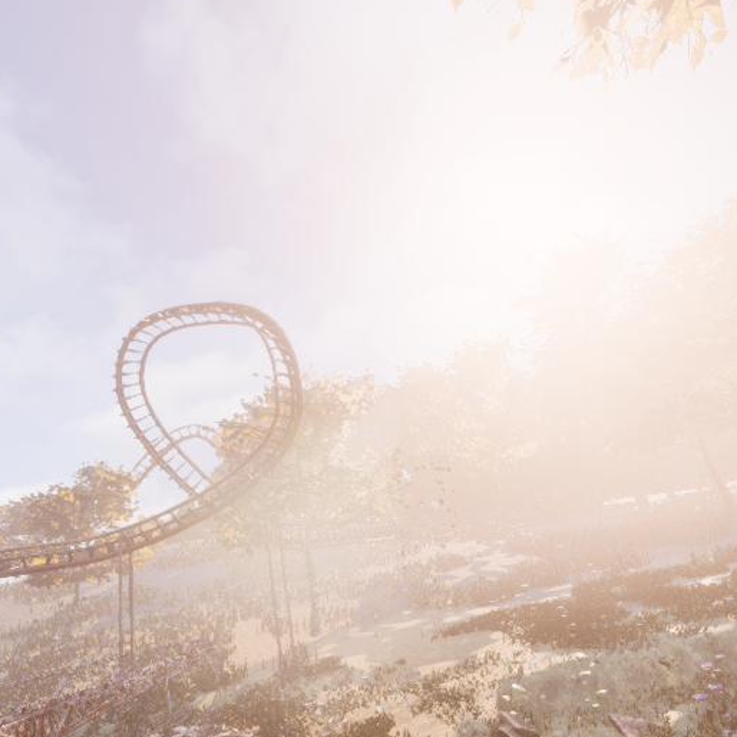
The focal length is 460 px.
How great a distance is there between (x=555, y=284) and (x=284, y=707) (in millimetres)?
62408

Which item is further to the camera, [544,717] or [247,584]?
[247,584]

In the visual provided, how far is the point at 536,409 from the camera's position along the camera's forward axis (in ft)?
198

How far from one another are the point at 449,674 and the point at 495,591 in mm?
21652

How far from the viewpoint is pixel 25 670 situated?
37.2 meters

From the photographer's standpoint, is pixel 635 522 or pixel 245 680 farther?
pixel 635 522

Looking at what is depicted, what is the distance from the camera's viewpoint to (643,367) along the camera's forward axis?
173ft

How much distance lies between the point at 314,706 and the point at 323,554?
170ft

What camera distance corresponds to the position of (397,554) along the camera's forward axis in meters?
57.4

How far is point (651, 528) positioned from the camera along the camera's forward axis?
152ft

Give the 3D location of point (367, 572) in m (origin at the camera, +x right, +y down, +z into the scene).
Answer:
(0.05, 21.86, 47.67)

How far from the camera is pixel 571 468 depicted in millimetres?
64059

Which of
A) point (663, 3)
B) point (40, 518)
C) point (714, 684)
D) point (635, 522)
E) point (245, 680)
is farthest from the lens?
point (635, 522)

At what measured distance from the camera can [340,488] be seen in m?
34.4

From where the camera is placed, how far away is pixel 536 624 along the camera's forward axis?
21.0 meters

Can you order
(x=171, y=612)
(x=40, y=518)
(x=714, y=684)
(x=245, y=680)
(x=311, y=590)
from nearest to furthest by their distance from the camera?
(x=714, y=684) < (x=245, y=680) < (x=311, y=590) < (x=40, y=518) < (x=171, y=612)

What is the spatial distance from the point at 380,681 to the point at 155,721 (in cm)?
1279

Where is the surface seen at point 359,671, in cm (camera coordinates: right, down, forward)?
(-41, 1528, 2228)

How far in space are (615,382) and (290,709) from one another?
164ft

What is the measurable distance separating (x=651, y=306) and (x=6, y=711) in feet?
238

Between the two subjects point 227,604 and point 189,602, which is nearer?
point 227,604

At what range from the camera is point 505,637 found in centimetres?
2127

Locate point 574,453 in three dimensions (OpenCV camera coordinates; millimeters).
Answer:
(29764, 12495, 63663)
